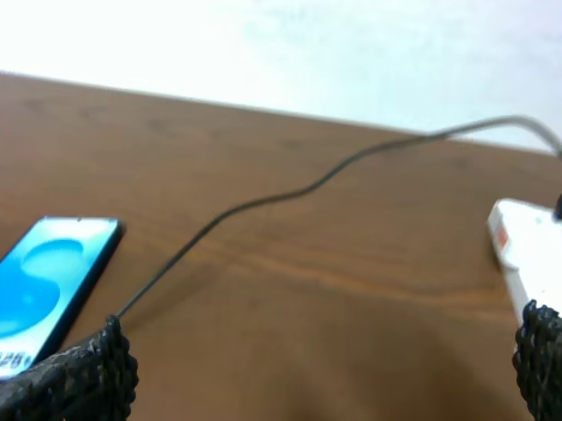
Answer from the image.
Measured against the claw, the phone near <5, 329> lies left.
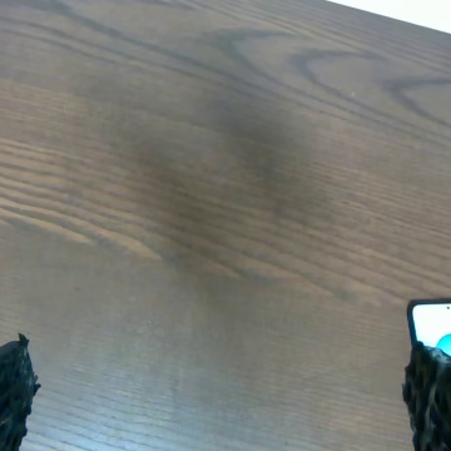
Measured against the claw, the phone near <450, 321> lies right.
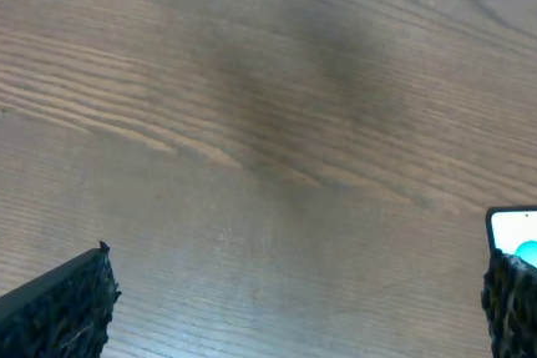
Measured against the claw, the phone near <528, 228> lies right.
